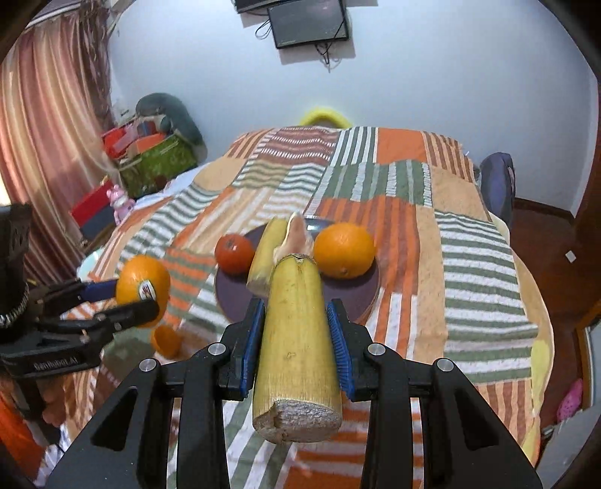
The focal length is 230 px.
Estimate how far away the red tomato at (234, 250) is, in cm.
28.2
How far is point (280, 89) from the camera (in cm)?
112.8
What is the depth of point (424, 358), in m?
0.18
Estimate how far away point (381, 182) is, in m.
0.39
